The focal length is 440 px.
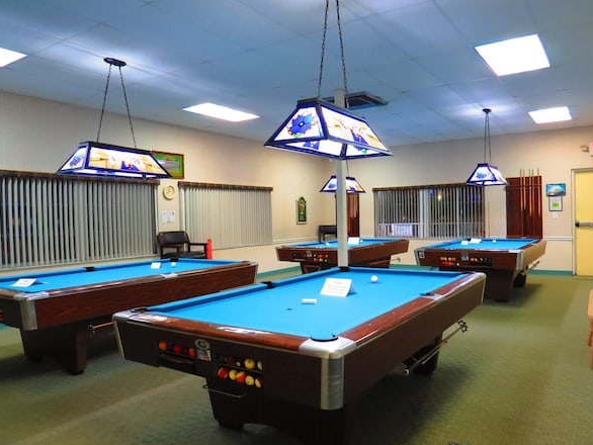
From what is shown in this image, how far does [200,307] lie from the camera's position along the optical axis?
2.39m

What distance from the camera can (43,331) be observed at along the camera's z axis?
3.63 meters

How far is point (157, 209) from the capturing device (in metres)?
6.75

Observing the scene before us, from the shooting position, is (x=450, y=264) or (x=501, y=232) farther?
(x=501, y=232)

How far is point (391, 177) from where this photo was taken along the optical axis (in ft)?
31.4

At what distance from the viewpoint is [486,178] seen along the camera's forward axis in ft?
18.9

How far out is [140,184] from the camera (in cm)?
651

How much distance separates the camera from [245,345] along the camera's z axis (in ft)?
5.52

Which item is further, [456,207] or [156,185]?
[456,207]

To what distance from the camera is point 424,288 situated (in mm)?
2891

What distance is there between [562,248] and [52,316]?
8063 millimetres

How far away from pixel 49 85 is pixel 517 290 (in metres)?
6.64

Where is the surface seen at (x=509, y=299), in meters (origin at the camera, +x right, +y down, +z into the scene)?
(2.80, 1.02, 5.67)

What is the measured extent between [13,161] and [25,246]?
100cm

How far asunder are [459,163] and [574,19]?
18.2 ft

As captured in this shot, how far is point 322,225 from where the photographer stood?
10.3 m

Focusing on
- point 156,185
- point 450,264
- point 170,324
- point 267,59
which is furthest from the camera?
point 156,185

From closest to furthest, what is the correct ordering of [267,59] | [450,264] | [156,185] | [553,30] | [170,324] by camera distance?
[170,324] → [553,30] → [267,59] → [450,264] → [156,185]

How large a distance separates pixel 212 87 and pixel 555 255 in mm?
6694

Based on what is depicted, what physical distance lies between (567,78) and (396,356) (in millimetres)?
4437

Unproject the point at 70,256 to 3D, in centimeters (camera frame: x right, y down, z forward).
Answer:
(-289, 43, 563)

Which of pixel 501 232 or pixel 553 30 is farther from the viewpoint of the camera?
pixel 501 232

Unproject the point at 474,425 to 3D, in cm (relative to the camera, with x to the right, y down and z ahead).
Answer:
(100, 114, 242)
